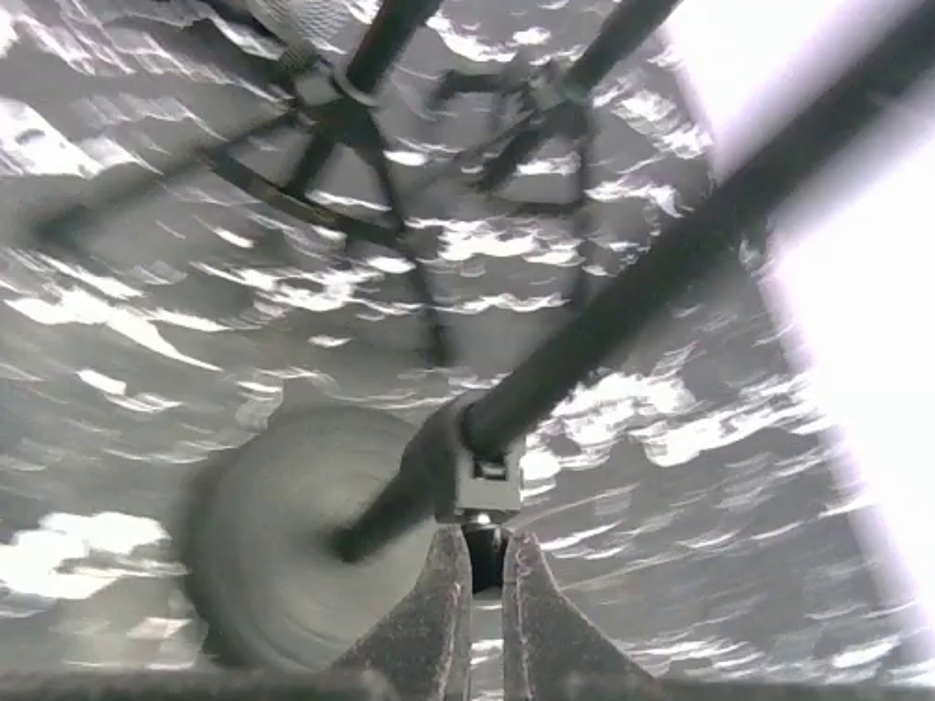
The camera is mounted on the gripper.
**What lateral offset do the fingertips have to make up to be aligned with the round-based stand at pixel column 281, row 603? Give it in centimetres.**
left by 7.7 centimetres

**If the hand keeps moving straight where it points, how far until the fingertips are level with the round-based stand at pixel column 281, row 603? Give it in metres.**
0.046 metres

